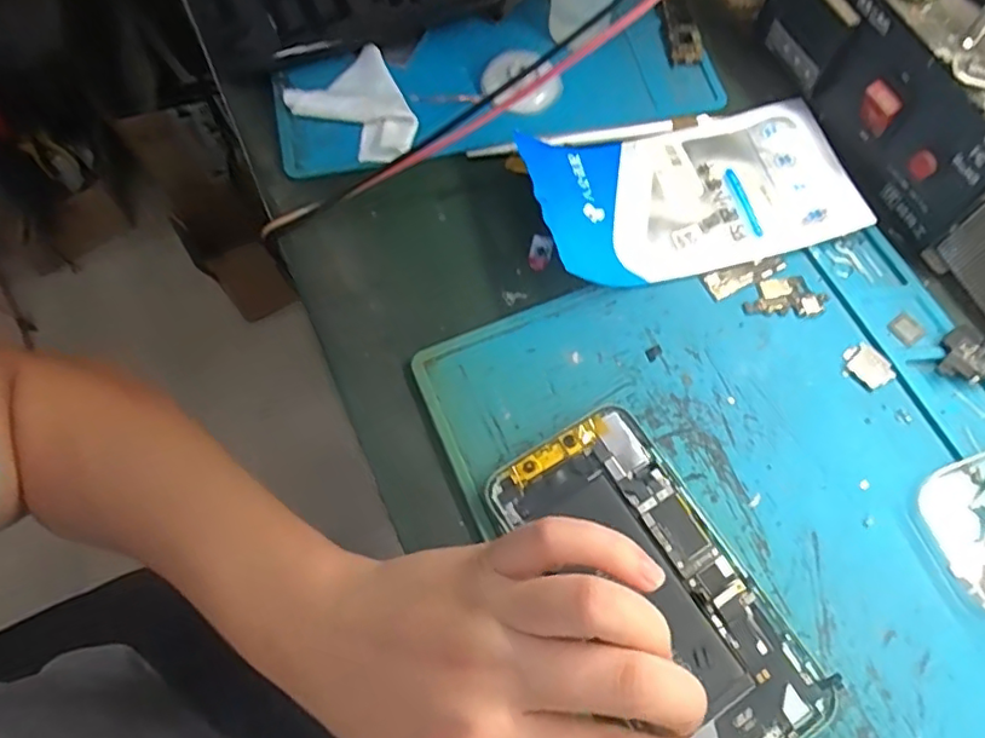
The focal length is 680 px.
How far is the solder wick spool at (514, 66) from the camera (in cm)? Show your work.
Endpoints: (480, 83), (562, 83)
True size ≈ 4.6 cm
Size in pixels = 562 - 480 = 82 px
Depth = focal length × true size / size in pixels = 680 × 4.6 / 82 = 38.1 cm
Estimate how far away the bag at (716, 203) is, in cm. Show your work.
Endpoints: (543, 215), (848, 176)
True size ≈ 15.7 cm
Size in pixels = √((848 - 543)² + (215 - 176)²) = 307 px
Depth = focal length × true size / size in pixels = 680 × 15.7 / 307 = 34.8 cm
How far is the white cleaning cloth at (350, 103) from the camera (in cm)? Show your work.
Endpoints: (356, 57), (407, 151)
True size ≈ 5.8 cm
Size in pixels = √((407 - 356)² + (151 - 57)²) = 107 px
Depth = focal length × true size / size in pixels = 680 × 5.8 / 107 = 36.9 cm
